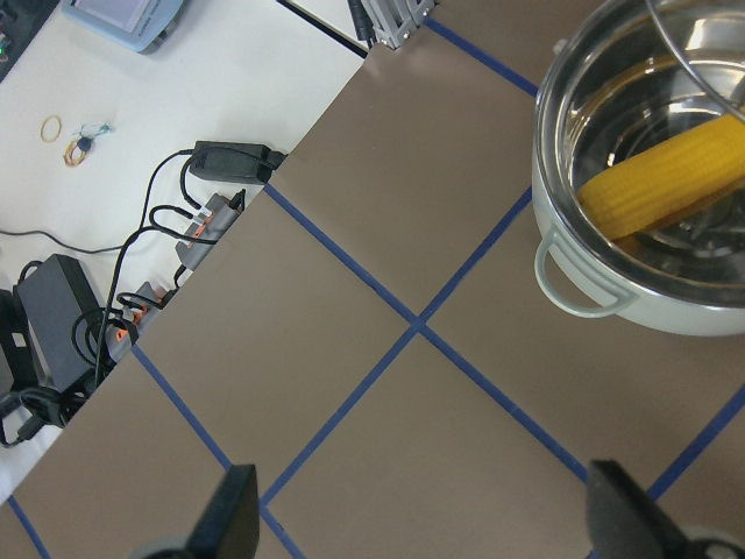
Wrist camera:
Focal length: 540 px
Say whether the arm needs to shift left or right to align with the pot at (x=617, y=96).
right
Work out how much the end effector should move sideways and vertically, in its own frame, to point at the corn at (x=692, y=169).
right 0.215 metres, up 0.113 metres
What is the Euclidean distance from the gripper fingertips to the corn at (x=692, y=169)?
0.340 metres
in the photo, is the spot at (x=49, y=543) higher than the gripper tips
no
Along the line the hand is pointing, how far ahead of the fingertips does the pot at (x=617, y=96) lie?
0.287 metres
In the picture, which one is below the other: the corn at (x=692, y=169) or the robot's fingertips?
the robot's fingertips
